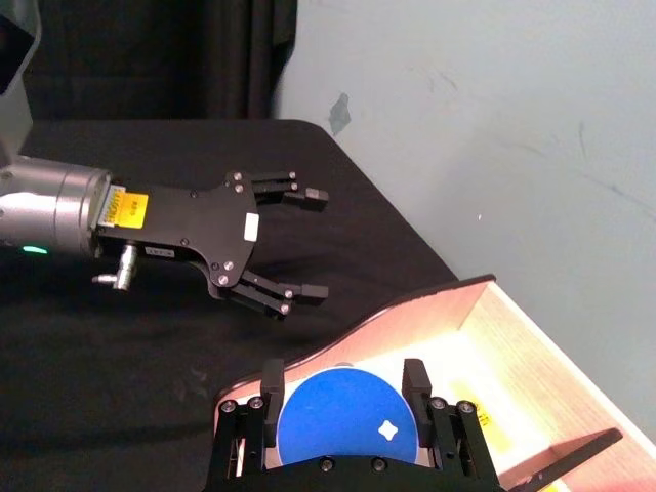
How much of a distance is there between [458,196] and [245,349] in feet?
0.99

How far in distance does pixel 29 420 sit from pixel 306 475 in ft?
0.89

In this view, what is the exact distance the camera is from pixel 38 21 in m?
0.16

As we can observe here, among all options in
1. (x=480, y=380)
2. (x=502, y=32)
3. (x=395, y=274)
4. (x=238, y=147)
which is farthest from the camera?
(x=238, y=147)

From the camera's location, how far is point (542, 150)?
0.38 meters

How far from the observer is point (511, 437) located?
0.25m

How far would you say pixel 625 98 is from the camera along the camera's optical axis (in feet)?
1.01

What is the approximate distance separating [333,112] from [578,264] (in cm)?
48.5

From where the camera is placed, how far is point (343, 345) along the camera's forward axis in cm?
24.5

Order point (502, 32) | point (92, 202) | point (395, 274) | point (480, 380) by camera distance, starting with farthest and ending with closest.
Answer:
1. point (395, 274)
2. point (502, 32)
3. point (480, 380)
4. point (92, 202)

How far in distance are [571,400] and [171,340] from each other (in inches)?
11.77

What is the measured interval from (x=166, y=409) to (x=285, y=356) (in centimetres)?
10.5

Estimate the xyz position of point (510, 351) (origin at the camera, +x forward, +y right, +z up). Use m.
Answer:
(0.263, 0.122, -0.069)

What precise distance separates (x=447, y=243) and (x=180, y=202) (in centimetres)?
34.9

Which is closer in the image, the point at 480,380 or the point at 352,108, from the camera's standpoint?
the point at 480,380

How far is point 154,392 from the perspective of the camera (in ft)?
1.02

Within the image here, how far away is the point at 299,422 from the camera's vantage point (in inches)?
5.43

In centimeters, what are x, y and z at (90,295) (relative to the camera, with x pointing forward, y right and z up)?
(36.8, -21.5, -4.5)

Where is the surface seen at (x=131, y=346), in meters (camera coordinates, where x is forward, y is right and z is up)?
(0.337, -0.162, -0.085)

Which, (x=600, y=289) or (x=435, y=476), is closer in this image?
(x=435, y=476)

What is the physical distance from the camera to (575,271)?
0.36 meters

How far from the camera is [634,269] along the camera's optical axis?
32.0 centimetres

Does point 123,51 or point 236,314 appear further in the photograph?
point 123,51
